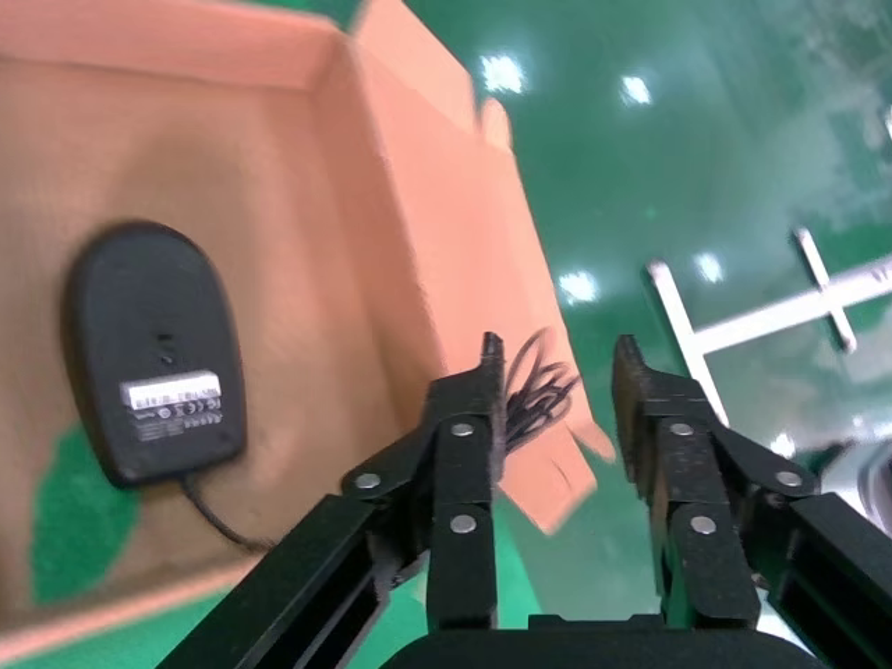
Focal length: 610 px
Operator: Give the true size of the mouse located at (155,356) along its longest axis. Round it.
Robot: 12 cm
Operator: What distance is the mouse located at (155,356) from the camera at? Round it.
Robot: 26 cm
